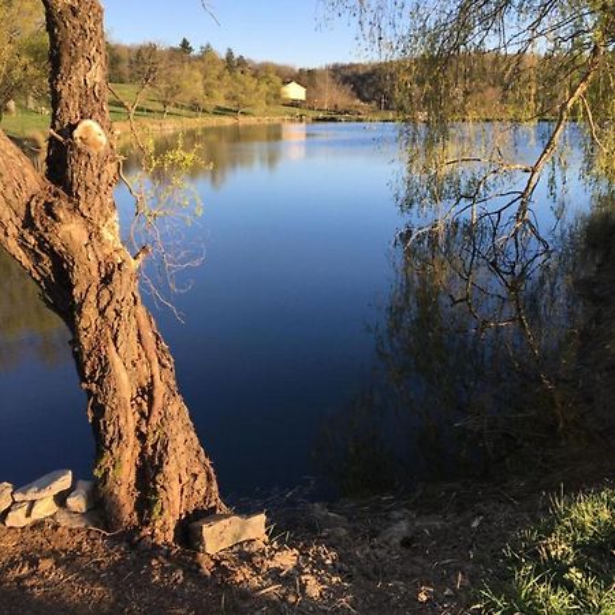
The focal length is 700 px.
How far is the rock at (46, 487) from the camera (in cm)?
359.0
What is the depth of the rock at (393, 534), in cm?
374.4
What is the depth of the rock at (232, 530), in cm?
326.6
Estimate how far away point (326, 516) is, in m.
4.188
